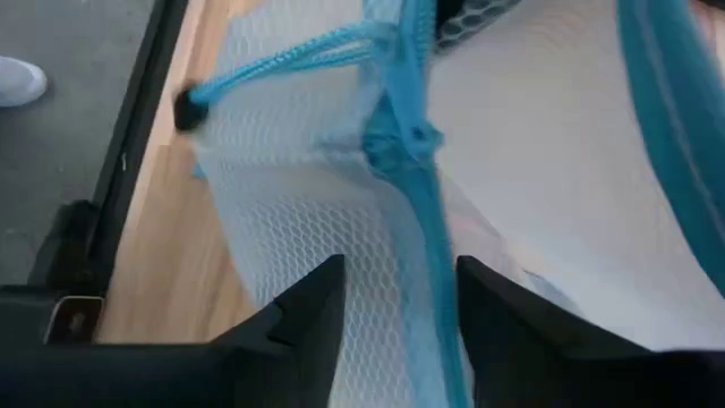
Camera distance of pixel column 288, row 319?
Estimated at 6.6cm.
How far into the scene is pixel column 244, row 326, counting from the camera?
Roughly 6.3cm from the viewpoint.
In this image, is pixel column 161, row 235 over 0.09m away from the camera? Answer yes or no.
yes
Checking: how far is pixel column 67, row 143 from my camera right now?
About 83.2cm.
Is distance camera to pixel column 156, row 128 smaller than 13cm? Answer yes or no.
no
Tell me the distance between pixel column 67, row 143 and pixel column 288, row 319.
Estimated: 102.8cm.
